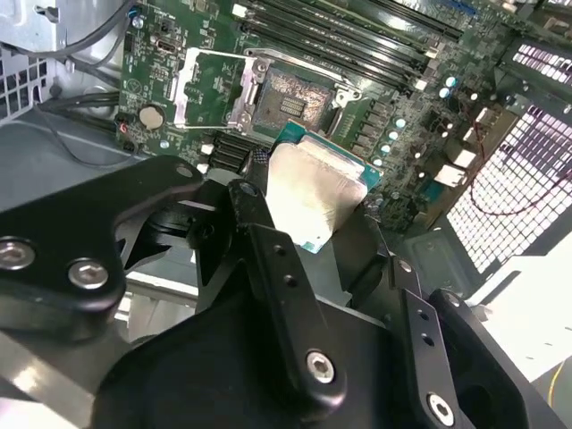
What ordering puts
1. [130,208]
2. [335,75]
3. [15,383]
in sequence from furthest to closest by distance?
[335,75] → [130,208] → [15,383]

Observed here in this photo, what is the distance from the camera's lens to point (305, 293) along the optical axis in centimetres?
7.7

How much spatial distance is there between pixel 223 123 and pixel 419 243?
205 mm

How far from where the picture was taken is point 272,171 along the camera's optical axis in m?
0.141

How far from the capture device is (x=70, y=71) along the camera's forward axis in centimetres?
30.7

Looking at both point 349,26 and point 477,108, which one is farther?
point 477,108

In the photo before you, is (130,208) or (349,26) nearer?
(130,208)

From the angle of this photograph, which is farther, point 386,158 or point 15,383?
point 386,158

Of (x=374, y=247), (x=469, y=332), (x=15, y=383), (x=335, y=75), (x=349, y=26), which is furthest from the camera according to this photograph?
(x=335, y=75)

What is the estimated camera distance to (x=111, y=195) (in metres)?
0.081

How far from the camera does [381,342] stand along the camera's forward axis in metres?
0.083

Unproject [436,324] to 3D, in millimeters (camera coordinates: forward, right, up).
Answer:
(89, 38, -28)

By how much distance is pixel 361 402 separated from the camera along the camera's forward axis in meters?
0.066

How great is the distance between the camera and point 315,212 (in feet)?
0.482

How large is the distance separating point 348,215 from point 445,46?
0.208 metres

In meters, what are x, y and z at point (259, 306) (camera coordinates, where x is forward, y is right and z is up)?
(0.074, -0.005, -0.019)

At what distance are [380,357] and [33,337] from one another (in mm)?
66

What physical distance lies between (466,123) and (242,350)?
306 mm

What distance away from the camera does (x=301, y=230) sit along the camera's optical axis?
5.84 inches

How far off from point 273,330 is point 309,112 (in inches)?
10.33

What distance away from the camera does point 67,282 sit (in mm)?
58

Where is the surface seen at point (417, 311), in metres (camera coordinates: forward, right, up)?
(0.092, 0.035, -0.026)

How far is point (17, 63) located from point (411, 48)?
296 millimetres
